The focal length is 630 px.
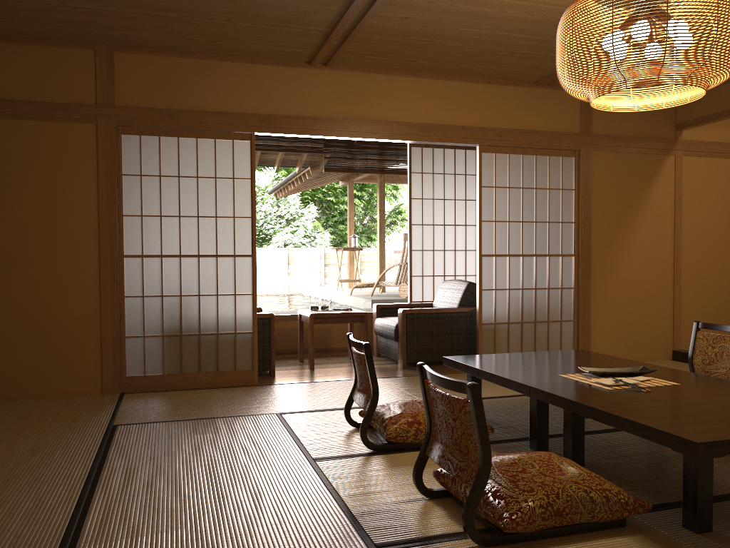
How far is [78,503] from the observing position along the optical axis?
248 cm

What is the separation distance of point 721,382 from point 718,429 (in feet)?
3.16

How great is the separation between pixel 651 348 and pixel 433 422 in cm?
427

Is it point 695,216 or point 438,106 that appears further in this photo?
point 695,216

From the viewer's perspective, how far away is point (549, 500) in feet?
6.97

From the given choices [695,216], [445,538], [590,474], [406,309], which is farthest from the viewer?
[695,216]

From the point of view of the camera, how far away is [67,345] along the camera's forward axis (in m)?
4.49

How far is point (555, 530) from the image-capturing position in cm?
215

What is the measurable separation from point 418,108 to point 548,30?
49.6 inches

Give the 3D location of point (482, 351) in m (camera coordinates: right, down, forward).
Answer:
(1.52, 0.83, 8.12)

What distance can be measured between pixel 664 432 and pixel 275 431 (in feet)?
6.83

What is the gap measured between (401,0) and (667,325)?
13.3 feet

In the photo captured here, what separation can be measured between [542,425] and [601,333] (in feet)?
9.76

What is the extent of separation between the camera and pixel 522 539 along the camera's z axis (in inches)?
83.2

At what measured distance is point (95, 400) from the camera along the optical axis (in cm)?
437

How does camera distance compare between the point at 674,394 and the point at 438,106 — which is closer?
the point at 674,394

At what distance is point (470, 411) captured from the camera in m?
2.10

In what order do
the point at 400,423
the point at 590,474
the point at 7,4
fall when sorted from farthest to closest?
the point at 7,4
the point at 400,423
the point at 590,474

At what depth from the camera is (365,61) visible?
489 cm

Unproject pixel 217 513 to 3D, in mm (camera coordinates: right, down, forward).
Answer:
(-556, 852, 2377)

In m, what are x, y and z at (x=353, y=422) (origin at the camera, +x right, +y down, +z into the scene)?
(-0.07, 0.76, 3.57)

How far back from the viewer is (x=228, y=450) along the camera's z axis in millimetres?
3179

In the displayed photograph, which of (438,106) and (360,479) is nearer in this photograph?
(360,479)
